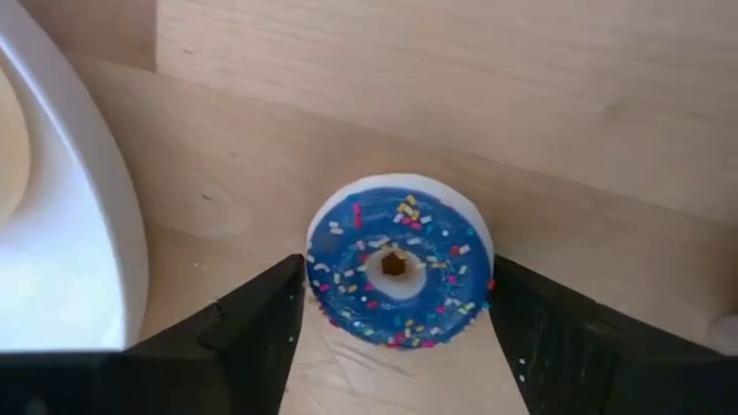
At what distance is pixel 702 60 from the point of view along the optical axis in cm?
8.2

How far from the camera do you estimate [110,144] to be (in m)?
0.10

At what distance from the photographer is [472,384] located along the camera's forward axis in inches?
4.87

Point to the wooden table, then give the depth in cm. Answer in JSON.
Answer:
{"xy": [484, 104], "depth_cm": 9.0}

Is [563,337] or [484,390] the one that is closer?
[563,337]

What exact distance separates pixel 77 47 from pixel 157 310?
83 millimetres

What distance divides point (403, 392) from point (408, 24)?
0.12 m

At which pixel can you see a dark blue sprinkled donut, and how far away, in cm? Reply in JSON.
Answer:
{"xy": [397, 262], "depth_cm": 9.7}

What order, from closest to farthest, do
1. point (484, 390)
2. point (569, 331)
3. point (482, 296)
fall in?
point (569, 331), point (482, 296), point (484, 390)

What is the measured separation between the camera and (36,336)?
13.4 centimetres

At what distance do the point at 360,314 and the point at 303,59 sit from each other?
6.5 centimetres

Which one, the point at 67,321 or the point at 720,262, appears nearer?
the point at 720,262

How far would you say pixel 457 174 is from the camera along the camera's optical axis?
3.85 inches

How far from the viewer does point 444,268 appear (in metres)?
0.09

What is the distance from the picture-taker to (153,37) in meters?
0.09

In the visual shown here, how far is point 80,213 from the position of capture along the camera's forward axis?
106 mm

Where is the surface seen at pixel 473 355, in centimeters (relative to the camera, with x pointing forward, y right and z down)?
(11.9, 3.4, 4.7)

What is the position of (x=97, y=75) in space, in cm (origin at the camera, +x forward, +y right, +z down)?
(9.8, -7.2, -3.5)

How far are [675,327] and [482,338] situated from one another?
0.178 feet
